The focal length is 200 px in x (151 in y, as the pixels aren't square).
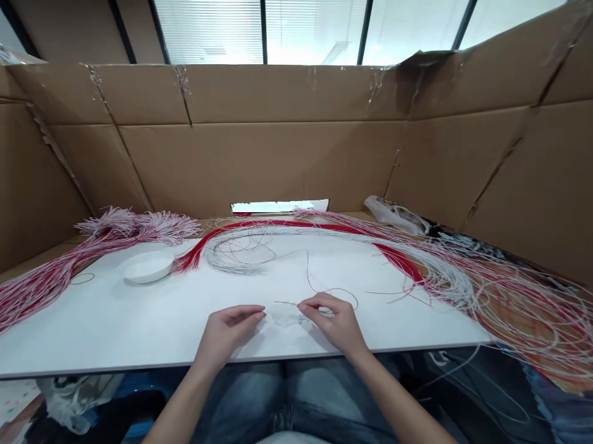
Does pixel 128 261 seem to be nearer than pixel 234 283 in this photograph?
No

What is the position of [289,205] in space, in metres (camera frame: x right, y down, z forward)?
(-0.033, -0.099, 0.872)

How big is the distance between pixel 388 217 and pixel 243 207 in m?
0.553

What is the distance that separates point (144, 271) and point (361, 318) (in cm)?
48.0

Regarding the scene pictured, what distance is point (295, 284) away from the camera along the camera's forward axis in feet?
1.469

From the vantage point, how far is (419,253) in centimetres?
57.7

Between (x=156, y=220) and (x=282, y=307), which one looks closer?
(x=282, y=307)

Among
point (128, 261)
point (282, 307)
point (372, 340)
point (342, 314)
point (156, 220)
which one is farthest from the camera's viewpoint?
point (156, 220)

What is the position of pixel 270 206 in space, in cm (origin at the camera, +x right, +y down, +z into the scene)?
(-11.4, -9.0, 83.1)

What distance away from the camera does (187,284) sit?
0.430m

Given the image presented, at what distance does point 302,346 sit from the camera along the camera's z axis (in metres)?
0.320

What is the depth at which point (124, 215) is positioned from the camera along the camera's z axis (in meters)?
0.617

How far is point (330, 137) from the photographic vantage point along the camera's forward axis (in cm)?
65.3

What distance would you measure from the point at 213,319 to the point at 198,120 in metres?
0.689

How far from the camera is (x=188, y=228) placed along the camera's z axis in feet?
2.190

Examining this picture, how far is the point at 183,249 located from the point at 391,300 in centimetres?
55.3

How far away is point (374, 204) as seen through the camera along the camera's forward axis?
2.641 feet

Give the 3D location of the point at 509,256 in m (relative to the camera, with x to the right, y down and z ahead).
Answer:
(0.536, 0.117, 0.566)

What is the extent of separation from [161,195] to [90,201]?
0.268m

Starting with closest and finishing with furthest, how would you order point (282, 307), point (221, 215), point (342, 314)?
point (342, 314) < point (282, 307) < point (221, 215)

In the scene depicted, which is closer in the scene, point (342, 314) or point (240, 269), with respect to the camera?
point (342, 314)

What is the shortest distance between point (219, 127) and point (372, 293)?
72.0 centimetres

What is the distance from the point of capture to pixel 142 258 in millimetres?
490
